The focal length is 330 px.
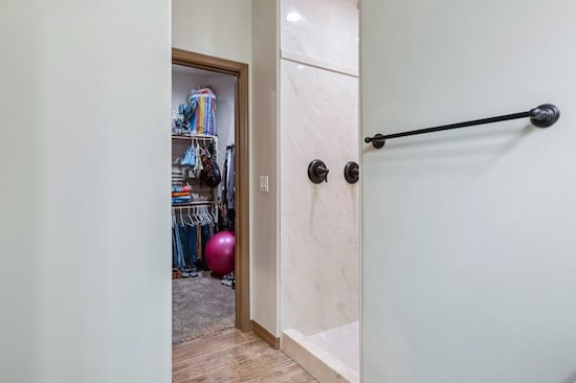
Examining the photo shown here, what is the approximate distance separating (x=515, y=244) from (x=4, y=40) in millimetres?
1499

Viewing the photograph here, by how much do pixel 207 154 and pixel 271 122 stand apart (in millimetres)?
2447

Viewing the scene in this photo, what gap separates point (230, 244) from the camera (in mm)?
3853

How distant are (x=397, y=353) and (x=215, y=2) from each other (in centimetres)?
244

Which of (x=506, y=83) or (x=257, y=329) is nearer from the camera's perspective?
(x=506, y=83)

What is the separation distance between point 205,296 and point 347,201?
1766 millimetres

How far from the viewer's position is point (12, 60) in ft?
2.44

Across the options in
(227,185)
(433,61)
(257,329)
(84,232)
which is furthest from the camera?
(227,185)

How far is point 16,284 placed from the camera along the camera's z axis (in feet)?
2.46

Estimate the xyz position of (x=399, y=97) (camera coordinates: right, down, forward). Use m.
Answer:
(0.46, -0.39, 1.40)

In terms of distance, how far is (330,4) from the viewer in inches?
98.1

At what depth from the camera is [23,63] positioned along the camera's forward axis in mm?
754

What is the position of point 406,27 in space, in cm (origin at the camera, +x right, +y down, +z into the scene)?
(48, -67, 137)

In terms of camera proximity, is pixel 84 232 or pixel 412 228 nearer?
pixel 84 232

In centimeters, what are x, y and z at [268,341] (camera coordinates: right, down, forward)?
(-14, 106, 233)

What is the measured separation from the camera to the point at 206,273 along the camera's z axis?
164 inches

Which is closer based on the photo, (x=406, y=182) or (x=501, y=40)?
(x=501, y=40)

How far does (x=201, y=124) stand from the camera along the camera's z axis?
4.35m

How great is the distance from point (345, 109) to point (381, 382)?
5.94 feet

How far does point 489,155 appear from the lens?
112cm

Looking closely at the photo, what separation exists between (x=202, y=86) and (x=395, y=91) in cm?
382

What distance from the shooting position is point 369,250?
5.04 ft

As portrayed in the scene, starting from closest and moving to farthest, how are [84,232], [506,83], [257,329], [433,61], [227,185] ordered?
1. [84,232]
2. [506,83]
3. [433,61]
4. [257,329]
5. [227,185]
